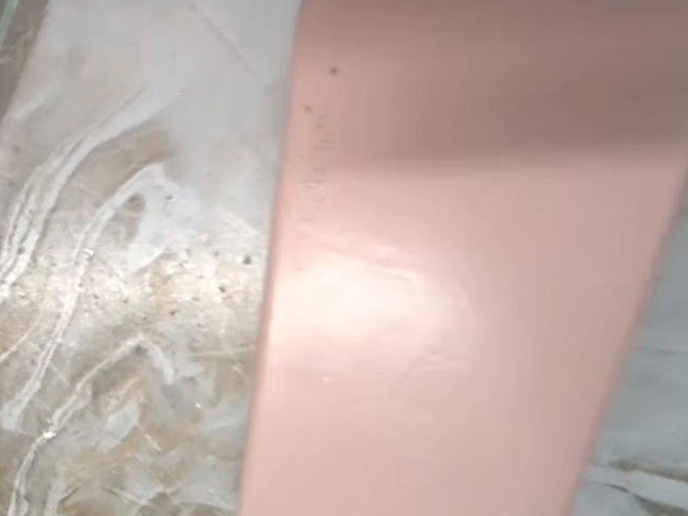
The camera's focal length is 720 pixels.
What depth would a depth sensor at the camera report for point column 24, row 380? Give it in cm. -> 20.8
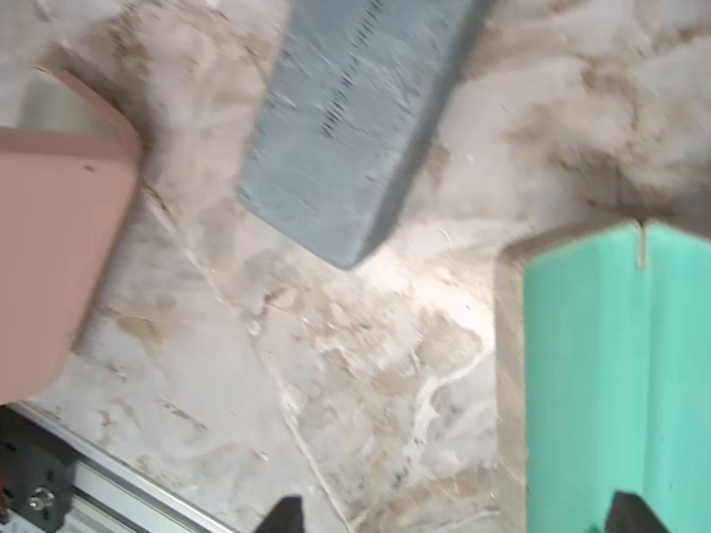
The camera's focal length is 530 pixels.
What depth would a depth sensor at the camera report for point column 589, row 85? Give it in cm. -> 19.6
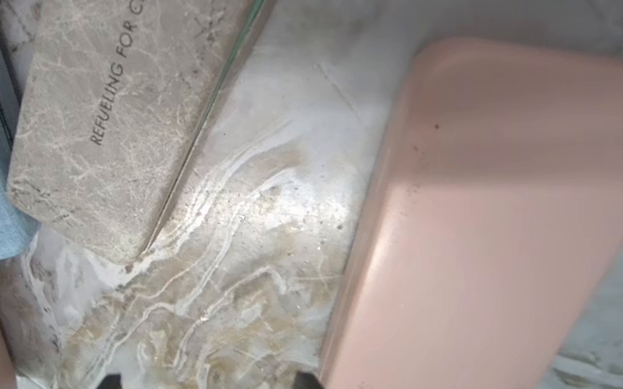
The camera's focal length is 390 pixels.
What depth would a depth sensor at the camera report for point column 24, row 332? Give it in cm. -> 22.0
